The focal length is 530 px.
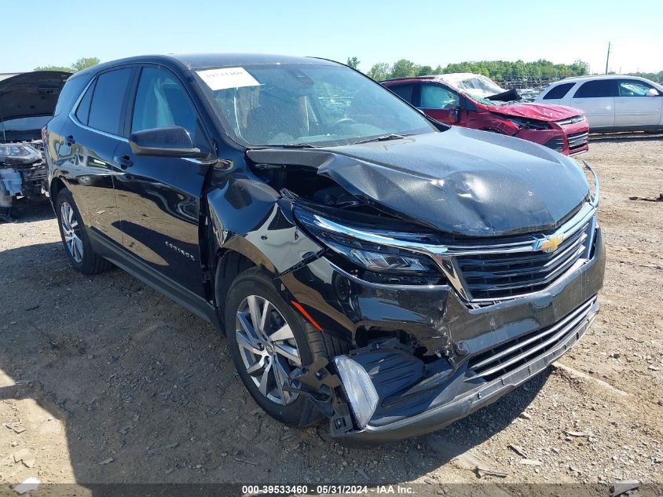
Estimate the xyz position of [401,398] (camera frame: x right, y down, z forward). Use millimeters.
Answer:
(280, 597, 2111)

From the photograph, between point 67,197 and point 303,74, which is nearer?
point 303,74

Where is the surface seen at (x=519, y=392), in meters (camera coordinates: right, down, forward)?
(1.05, 0.80, 2.97)

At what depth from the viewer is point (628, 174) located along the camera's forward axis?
29.6 ft

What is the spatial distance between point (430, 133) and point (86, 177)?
2792 mm

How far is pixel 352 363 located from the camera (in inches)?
83.4

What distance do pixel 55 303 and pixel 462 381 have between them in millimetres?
3778

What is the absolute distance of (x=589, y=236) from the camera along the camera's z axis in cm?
284

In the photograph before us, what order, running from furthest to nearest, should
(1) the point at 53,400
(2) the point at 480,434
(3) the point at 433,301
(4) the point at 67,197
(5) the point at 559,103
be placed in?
(5) the point at 559,103 > (4) the point at 67,197 > (1) the point at 53,400 > (2) the point at 480,434 > (3) the point at 433,301

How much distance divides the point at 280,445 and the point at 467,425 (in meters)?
0.96

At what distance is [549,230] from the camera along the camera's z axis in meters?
2.43

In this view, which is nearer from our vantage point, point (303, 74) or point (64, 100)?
point (303, 74)

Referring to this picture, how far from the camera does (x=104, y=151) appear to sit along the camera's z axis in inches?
158

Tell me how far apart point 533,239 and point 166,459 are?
205 centimetres

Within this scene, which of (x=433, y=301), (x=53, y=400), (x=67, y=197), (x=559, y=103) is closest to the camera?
(x=433, y=301)

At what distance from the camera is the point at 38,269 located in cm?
541

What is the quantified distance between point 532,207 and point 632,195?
6.08 m

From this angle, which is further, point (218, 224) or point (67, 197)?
point (67, 197)

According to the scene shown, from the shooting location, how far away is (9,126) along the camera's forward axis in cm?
830

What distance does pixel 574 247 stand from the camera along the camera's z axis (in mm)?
2661

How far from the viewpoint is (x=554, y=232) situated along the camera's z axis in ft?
8.01

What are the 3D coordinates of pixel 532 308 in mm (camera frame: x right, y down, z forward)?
(889, 267, 2341)

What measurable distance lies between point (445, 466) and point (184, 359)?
6.11 ft
